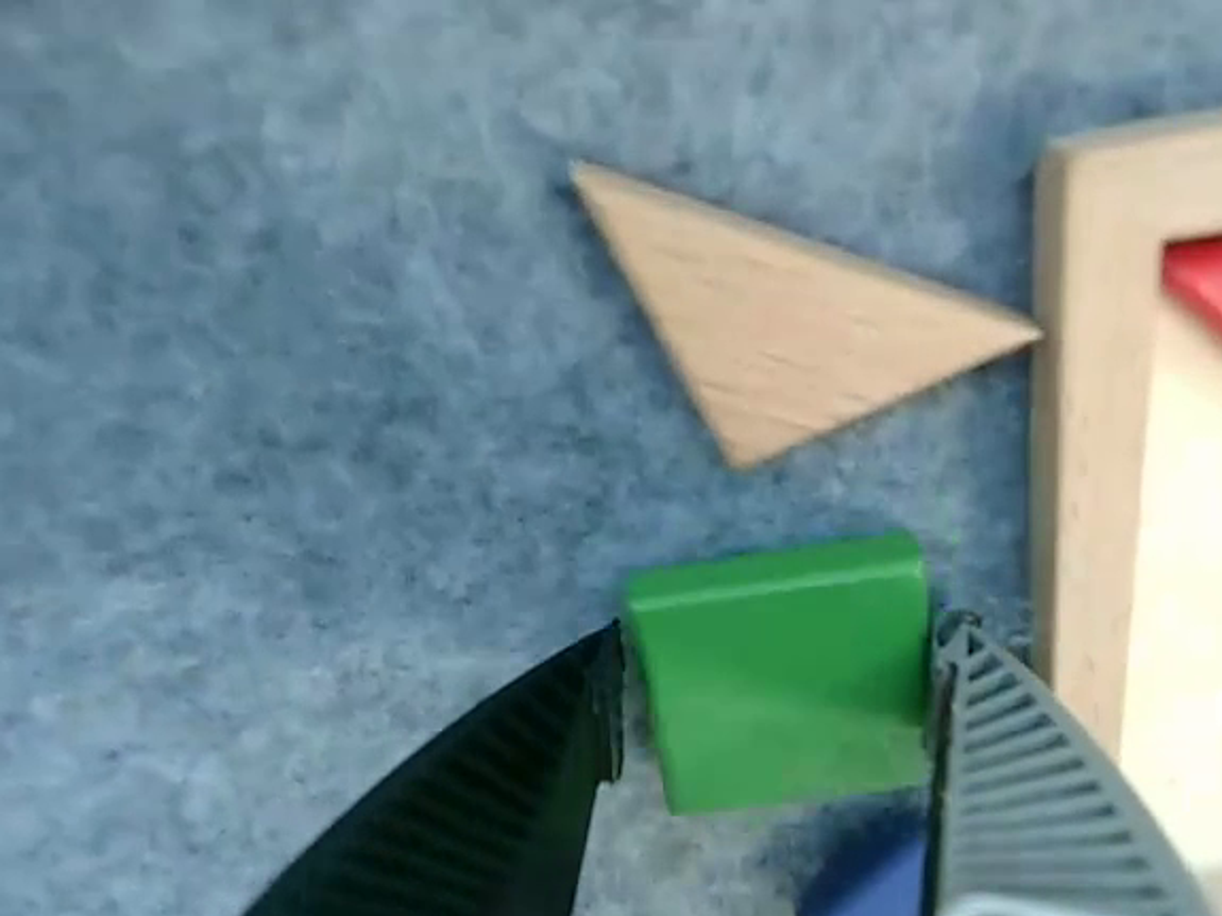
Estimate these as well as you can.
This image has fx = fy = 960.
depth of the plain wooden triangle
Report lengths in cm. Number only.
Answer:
9.5
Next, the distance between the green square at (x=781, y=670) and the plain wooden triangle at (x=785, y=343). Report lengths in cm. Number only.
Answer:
4.2
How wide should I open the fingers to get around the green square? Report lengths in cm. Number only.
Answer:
3.4
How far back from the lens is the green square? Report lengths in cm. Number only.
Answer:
11.6
